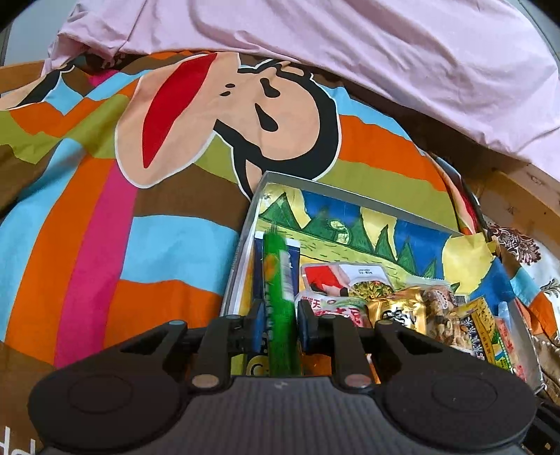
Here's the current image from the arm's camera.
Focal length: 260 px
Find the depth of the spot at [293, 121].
The spot at [293, 121] sits about 33.0 cm away.
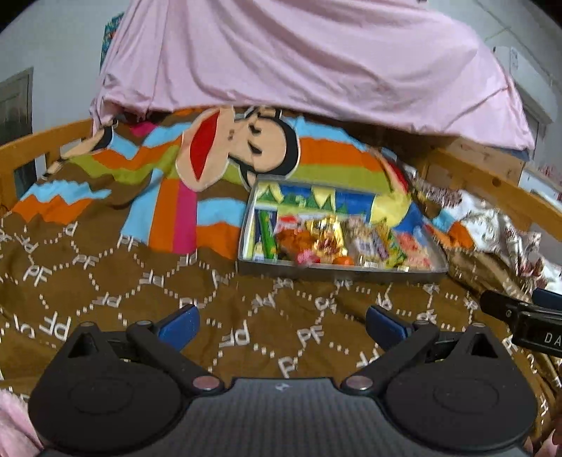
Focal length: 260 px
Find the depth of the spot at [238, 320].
The spot at [238, 320] sits about 26.8 cm away.
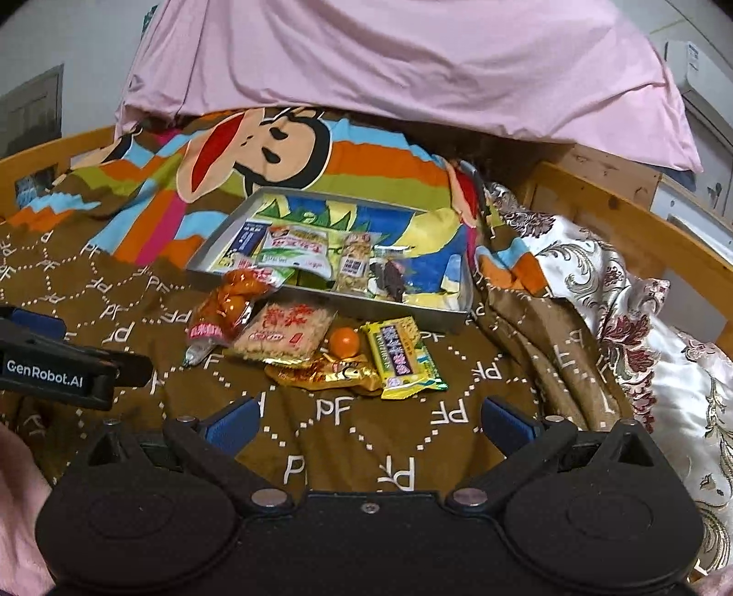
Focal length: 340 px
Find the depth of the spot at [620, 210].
The spot at [620, 210] sits about 41.5 cm away.
